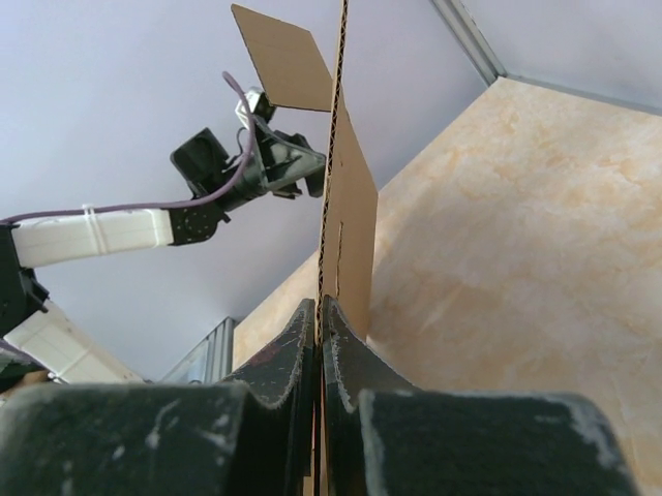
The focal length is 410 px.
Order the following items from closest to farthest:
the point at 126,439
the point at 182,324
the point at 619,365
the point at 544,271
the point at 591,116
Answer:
the point at 126,439, the point at 619,365, the point at 544,271, the point at 591,116, the point at 182,324

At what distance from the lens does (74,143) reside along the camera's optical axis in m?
0.678

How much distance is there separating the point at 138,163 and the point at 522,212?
2.053ft

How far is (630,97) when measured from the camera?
1.505 feet

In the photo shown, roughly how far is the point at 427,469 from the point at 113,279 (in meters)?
0.910

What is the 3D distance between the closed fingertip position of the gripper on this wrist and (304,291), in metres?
0.591

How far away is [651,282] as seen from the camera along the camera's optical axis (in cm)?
33.2

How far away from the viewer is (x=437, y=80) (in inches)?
28.58

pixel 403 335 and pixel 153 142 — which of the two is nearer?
pixel 403 335

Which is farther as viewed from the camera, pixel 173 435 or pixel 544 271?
pixel 544 271

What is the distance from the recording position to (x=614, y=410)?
299mm

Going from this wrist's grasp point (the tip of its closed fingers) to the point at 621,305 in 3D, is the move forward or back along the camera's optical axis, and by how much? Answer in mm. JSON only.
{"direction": "forward", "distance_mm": 190}

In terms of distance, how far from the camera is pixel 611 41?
42.8 cm

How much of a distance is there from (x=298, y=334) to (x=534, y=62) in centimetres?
65.9

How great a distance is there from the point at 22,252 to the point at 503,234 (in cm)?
56.9

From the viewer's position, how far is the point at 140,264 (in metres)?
0.812

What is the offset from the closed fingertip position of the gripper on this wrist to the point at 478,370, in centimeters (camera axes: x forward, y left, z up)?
(24.9, -14.9, -9.7)

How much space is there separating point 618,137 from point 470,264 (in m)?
0.209

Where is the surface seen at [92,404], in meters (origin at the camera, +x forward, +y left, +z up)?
(0.033, 0.019, -0.013)

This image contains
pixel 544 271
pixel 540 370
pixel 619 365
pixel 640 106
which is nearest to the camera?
pixel 619 365

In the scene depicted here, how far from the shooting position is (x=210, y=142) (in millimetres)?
556

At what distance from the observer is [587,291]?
14.41 inches

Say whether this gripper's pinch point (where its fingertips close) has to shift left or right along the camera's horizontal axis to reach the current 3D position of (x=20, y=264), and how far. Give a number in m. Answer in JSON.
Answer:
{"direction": "left", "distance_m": 0.362}

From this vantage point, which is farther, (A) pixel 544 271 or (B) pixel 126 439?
(A) pixel 544 271

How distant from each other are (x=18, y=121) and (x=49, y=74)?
3.78 inches

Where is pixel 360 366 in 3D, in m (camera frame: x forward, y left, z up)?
(0.086, -0.006, -0.024)

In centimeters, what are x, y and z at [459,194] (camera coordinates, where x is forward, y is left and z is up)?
(57.9, -18.5, 8.1)
